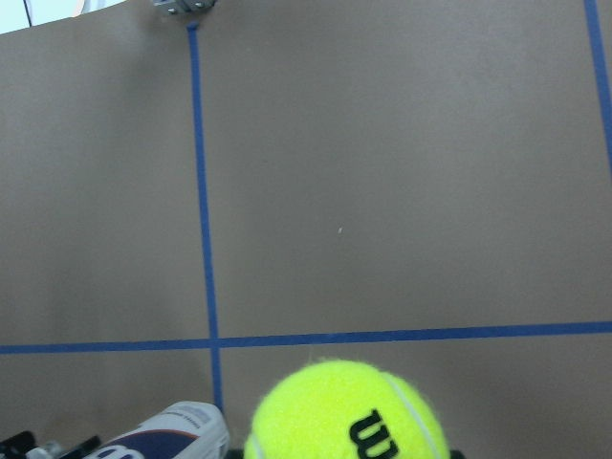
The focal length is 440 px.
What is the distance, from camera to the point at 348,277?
1.431ft

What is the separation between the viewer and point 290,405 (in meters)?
0.133

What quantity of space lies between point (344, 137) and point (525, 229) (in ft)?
0.630

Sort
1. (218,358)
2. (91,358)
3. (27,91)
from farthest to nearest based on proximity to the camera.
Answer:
(27,91) → (91,358) → (218,358)

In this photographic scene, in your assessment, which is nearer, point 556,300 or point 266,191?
point 556,300

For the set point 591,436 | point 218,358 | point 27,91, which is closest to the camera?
point 591,436

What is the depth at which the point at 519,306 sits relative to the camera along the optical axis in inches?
15.63

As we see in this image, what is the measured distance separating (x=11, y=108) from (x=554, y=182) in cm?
62.6

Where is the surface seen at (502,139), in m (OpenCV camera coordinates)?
(0.184, -0.083, 0.413)

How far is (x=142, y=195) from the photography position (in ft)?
1.638

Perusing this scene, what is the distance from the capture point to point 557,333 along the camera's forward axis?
388 millimetres

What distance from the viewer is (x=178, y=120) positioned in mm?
496

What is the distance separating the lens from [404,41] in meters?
0.443

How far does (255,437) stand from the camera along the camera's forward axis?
5.21 inches

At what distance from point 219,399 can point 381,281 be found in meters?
0.208

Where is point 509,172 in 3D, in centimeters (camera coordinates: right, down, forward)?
(18.8, -5.1, 40.9)

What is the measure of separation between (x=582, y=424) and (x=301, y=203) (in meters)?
0.320

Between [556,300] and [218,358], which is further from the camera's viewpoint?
[218,358]

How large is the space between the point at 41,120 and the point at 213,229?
272mm

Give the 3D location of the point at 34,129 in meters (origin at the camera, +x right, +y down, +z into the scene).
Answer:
(-0.335, -0.122, 0.543)

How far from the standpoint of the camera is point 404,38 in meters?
0.443

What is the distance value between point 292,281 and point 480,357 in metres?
0.190

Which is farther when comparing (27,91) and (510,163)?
(27,91)
